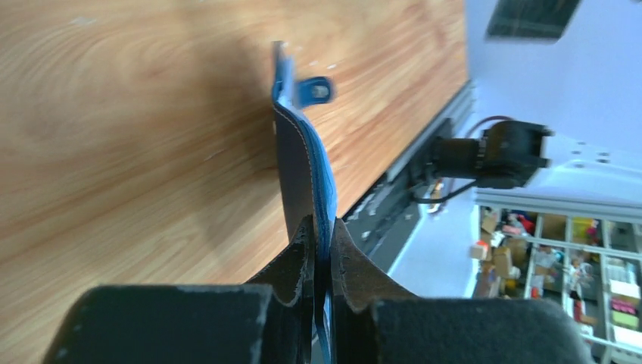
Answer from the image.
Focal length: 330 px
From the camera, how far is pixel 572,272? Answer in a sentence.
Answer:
That's 405.3 cm.
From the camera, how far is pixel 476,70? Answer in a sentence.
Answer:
That's 71.6 cm.
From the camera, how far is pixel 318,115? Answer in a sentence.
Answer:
That's 28.2 cm.
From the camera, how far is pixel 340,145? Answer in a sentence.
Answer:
That's 31.4 cm.
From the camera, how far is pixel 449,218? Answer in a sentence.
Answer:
That's 64.3 cm.
